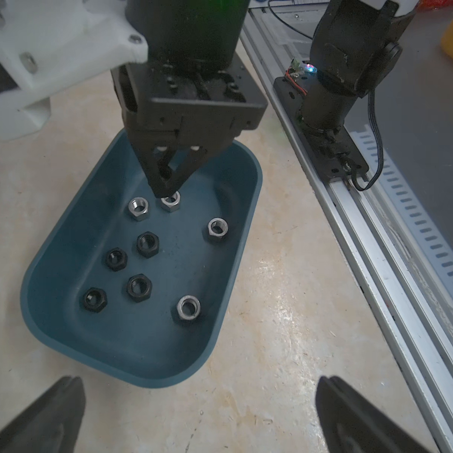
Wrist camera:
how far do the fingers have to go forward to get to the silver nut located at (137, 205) I'd say 9.1 in.
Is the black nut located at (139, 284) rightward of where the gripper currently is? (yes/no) no
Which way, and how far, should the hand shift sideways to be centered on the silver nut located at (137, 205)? It comes to 2.6 in to the left.
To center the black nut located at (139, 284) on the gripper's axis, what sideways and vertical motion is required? Shift 2.2 in to the left and 2.8 in down.
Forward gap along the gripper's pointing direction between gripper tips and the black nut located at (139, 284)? Looks like 6.2 in.
